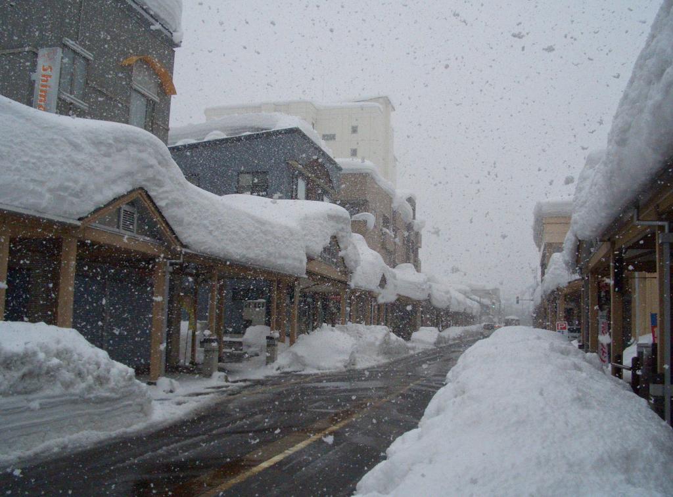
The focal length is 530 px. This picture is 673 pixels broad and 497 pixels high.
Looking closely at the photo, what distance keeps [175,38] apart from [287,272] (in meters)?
8.98

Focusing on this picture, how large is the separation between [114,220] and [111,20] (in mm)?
7363

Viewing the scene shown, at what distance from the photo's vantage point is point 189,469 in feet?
19.4

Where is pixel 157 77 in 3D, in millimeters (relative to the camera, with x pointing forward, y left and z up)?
(17922, 6005, 5730)

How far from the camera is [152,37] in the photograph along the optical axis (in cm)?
1748

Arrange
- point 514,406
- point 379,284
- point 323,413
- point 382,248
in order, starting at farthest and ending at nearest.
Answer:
point 382,248
point 379,284
point 323,413
point 514,406

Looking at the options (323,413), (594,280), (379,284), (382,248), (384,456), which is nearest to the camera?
(384,456)

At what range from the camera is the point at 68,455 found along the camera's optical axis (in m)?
6.46

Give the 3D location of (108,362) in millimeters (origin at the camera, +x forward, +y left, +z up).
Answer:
(8117, 3469, -1727)

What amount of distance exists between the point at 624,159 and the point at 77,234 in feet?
30.2

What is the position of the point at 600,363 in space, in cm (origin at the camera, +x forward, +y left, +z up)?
(1031, -509, -222)

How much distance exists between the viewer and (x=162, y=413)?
9273 millimetres

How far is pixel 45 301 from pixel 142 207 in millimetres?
2998

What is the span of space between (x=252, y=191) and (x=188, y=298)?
26.2 ft

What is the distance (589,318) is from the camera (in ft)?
53.9

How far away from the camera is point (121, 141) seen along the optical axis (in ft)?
35.8

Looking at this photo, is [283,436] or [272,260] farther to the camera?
[272,260]

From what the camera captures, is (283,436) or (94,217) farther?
(94,217)

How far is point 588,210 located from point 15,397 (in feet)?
30.6

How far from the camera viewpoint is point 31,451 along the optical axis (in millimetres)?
6430

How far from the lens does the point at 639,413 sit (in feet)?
16.7

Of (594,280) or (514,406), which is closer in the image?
(514,406)

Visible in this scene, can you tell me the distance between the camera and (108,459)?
6312 mm
